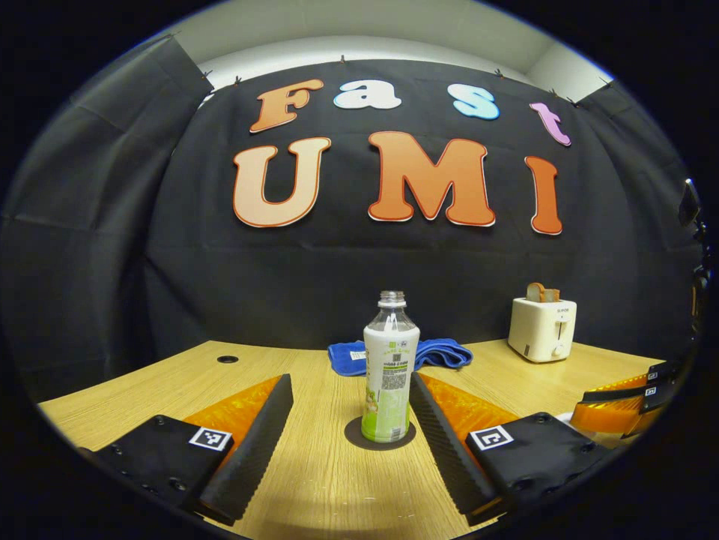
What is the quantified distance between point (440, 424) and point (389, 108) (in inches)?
34.70

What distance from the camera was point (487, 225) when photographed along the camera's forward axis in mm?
601

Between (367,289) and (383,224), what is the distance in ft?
0.627

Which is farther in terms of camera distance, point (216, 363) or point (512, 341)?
point (512, 341)

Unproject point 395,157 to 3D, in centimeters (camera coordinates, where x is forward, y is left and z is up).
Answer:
(59.1, -10.3, 35.1)

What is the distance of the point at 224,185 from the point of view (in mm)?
613

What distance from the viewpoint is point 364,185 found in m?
0.595

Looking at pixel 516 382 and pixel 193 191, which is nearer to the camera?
pixel 516 382

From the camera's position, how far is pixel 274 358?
20.94 inches

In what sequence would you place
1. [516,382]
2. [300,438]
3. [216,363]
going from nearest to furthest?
1. [300,438]
2. [516,382]
3. [216,363]

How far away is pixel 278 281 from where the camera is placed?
1.967 feet

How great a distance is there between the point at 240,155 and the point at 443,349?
2.838 ft

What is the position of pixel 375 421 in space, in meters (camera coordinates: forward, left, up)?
(0.230, -0.021, -0.202)

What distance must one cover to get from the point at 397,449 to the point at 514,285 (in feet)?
2.040

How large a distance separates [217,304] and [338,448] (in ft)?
1.850

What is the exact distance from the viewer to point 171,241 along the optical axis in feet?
1.911

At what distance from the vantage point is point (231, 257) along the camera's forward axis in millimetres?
592

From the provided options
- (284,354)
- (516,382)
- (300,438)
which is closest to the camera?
(300,438)

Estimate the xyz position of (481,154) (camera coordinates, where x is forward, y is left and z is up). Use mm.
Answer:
(595, -382, 405)

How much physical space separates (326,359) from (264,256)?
0.344 metres

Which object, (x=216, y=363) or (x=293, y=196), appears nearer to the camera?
(x=216, y=363)

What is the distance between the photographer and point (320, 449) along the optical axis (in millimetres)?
206

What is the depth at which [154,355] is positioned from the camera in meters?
0.553
